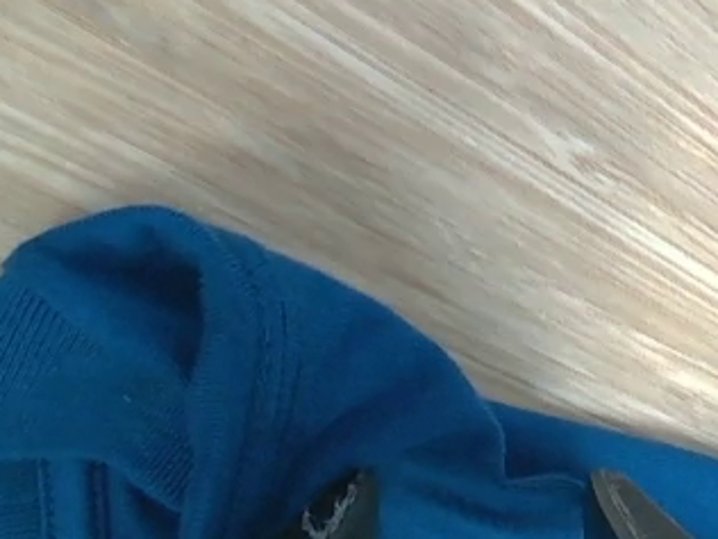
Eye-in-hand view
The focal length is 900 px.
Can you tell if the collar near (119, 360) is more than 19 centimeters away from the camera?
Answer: no
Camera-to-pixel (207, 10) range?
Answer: 13.1 centimeters
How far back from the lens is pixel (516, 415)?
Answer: 15.6 centimeters
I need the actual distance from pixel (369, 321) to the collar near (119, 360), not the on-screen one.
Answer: 3.7 centimeters
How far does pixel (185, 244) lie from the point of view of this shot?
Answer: 13.2 centimeters
